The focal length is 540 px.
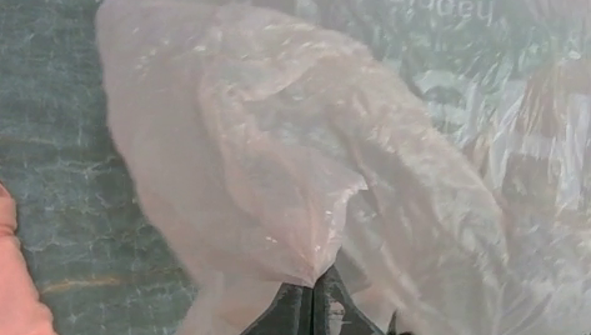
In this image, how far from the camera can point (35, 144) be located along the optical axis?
1.351 ft

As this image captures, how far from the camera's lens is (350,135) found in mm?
172

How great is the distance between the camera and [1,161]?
0.397 m

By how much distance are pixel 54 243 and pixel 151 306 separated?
0.085 meters

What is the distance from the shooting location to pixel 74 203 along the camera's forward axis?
0.413 meters

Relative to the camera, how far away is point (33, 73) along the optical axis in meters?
0.427

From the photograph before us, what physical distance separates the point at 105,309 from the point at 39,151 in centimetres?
12.7

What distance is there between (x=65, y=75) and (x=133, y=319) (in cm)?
19.8

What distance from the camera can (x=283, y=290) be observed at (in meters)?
0.118

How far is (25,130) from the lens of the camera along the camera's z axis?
0.411m

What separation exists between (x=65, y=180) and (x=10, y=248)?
2.98 inches

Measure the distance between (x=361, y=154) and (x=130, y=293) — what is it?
0.986 ft

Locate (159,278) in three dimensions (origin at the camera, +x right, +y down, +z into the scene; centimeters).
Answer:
(-10.7, 8.8, 42.7)

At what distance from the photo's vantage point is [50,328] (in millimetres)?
351

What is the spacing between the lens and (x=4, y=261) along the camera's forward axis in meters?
0.347

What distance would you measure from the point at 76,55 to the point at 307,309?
0.402 m

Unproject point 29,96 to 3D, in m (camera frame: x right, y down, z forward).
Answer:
(-0.200, -0.052, 0.420)

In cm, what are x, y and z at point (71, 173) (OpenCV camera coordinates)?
(-16.9, 0.5, 41.8)
